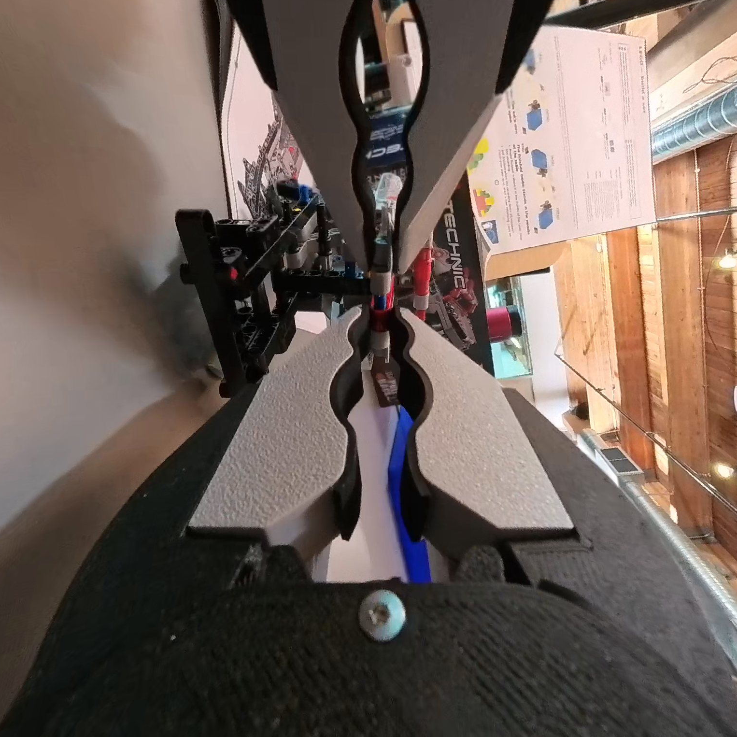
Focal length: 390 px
Q1. quick q: the red cup at (502, 322) under 60 inches from the cam? (yes/no)
A1. yes

Q2. What is the depth value of the printed instruction sheet at (570, 142)? (in inches)
A2. 20.9 inches

Q3. Please tell me the depth of the surface at (145, 392) as seen from the camera. (in inches)
A3. 4.9 inches

Q4. Can you estimate how far the surface at (293, 423) is from the surface at (512, 538)? (in inches)
A4. 1.9 inches

Q5. What's the additional depth of the lego set box at (461, 277) compared with the surface at (39, 581)? (in inches)
A5. 12.0 inches

Q6. How far apart, point to point, are the surface at (442, 333) and the red cup at (502, 322)? (in inches)
A6. 9.7 inches

Q7. Please report the distance between the lens and the surface at (442, 333). (in inches)
A7. 16.7 inches

Q8. What depth does the camera see the surface at (293, 423) at? (in inches)
A8. 3.3 inches

